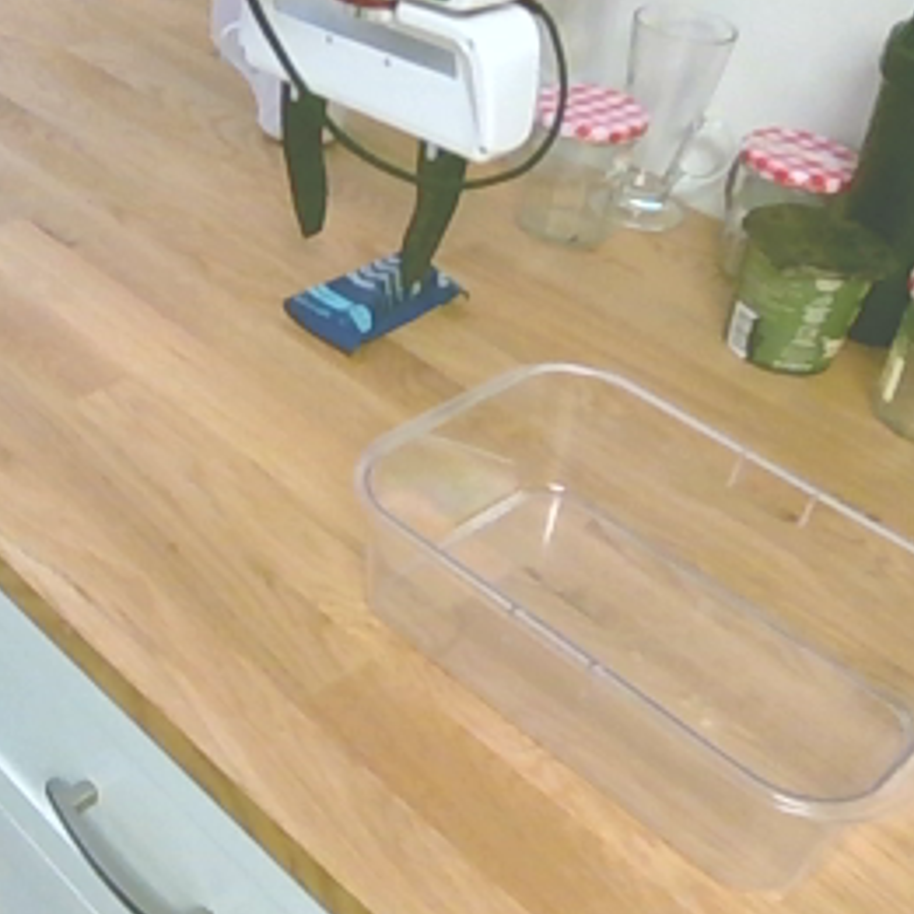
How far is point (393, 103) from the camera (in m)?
0.745
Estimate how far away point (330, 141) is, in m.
0.830
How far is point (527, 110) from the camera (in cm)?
71.5
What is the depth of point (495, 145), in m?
0.709
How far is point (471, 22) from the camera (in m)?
0.679
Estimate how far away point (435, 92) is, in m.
0.721
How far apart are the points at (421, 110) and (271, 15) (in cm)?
12.2
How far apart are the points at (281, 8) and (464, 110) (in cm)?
14.4
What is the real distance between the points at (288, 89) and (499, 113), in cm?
16.3
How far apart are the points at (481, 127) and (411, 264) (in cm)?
11.0
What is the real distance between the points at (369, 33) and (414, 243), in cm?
11.9
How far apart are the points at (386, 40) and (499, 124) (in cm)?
8.4
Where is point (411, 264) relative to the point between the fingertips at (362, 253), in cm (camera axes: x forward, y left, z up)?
-4.4, -2.7, -1.3
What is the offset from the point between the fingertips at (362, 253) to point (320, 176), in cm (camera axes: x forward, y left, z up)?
0.0, 2.6, 4.7
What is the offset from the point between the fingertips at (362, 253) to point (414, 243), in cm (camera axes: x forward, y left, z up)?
-5.3, -2.8, -0.2
